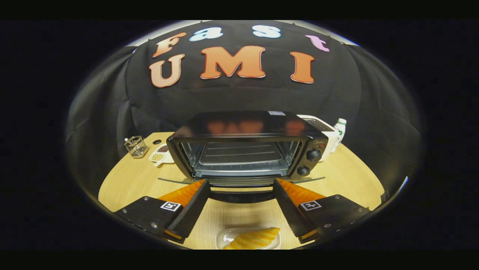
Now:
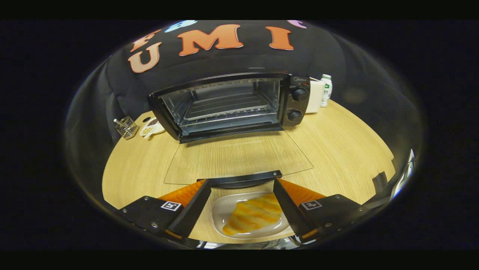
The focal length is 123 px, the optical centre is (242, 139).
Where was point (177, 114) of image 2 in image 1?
[193, 158]
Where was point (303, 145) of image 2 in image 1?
hidden
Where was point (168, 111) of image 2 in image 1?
[185, 154]
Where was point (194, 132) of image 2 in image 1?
[206, 175]
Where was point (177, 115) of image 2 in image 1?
[194, 158]
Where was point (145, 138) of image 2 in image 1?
[154, 165]
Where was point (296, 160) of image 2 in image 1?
hidden
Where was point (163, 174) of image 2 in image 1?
hidden
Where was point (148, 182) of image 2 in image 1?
hidden
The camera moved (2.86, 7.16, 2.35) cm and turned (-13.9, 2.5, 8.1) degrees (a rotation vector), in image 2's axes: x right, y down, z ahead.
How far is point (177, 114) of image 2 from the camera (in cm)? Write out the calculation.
Same point in image 1: (193, 158)
Lens distortion: too large to triangulate
Depth ~ 30.6 cm
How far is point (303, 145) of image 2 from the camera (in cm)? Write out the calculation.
Same point in image 1: hidden, so can't triangulate
Depth ~ 30.2 cm
